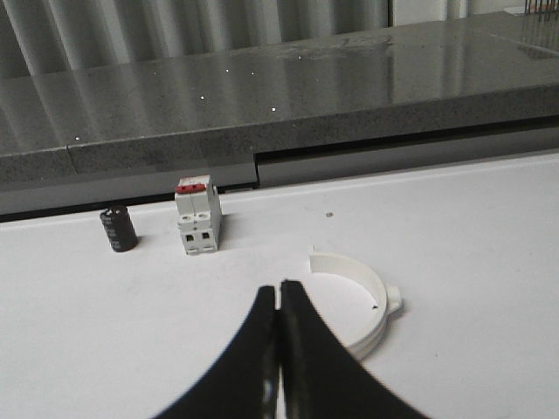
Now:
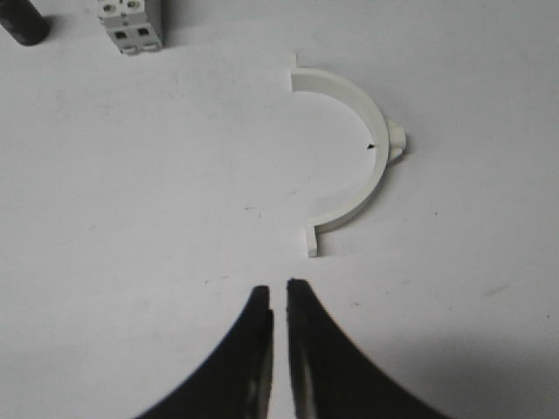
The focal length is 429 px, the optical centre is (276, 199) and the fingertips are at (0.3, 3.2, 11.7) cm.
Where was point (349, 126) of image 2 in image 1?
[356, 294]
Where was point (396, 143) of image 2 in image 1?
[393, 298]
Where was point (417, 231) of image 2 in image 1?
[419, 369]
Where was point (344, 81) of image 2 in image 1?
[350, 259]
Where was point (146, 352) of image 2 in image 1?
out of view
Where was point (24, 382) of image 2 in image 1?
out of view
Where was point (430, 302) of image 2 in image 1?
out of view
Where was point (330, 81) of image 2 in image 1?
[338, 259]
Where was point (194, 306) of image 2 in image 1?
out of view
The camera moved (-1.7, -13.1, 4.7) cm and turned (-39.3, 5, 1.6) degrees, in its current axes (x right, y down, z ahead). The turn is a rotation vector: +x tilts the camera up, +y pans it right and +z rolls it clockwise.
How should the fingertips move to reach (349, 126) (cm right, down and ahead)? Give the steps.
In image 1: (356, 294)
Lens distortion: small
With the camera's turn undone = (356, 294) rotated by (39.3, -5, -1.6) degrees = (320, -19)
Shift in y = -19 - 126 = -145 px
Pixels from centre = -19 - 199 = -218 px
Depth = (focal length × move down - pixels from centre × move ahead) / shift = (429 × (-13.1) - (-218) × 4.7) / (-145) = (-5619.9 - (-1024.6)) / (-145) = -4595.3 / (-145) = 31.7 cm
Right of the camera = (x - centre x) × depth / focal length = (349 - 276) × 31.7 / 429 = 5.4 cm
Down from the camera = (y - centre y) × depth / focal length = (126 - 199) × 31.7 / 429 = -5.4 cm
From the fingertips = (right, down, depth) - fingertips = (5.4, -5.4, 31.7) - (0.3, 3.2, 11.7) = (5.1, -8.6, 20.0) cm
Between the fingers? no
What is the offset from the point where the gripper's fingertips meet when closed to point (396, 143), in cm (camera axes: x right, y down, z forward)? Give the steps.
In image 1: (393, 298)
Lens distortion: small
With the camera's turn undone = (393, 298) rotated by (39.3, -5, -1.6) degrees = (359, -15)
Shift in y = -15 - 143 = -158 px
Pixels from centre = -15 - 199 = -214 px
Depth = (focal length × move down - pixels from centre × move ahead) / shift = (429 × (-13.1) - (-214) × 4.7) / (-158) = (-5619.9 - (-1005.8)) / (-158) = -4614.1 / (-158) = 29.2 cm
Right of the camera = (x - centre x) × depth / focal length = (396 - 276) × 29.2 / 429 = 8.2 cm
Down from the camera = (y - centre y) × depth / focal length = (143 - 199) × 29.2 / 429 = -3.8 cm
From the fingertips = (right, down, depth) - fingertips = (8.2, -3.8, 29.2) - (0.3, 3.2, 11.7) = (7.9, -7.0, 17.5) cm
Between the fingers? no
